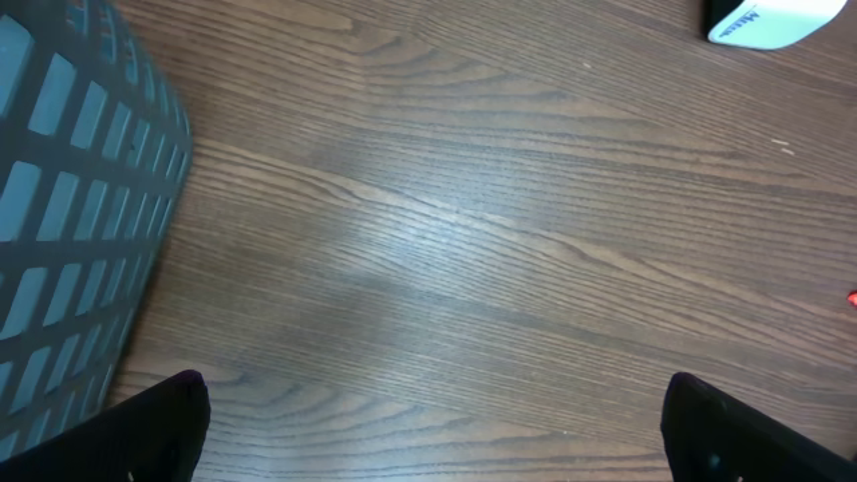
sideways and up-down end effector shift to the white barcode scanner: right: 28 centimetres, up: 8 centimetres
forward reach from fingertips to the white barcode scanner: 34 centimetres
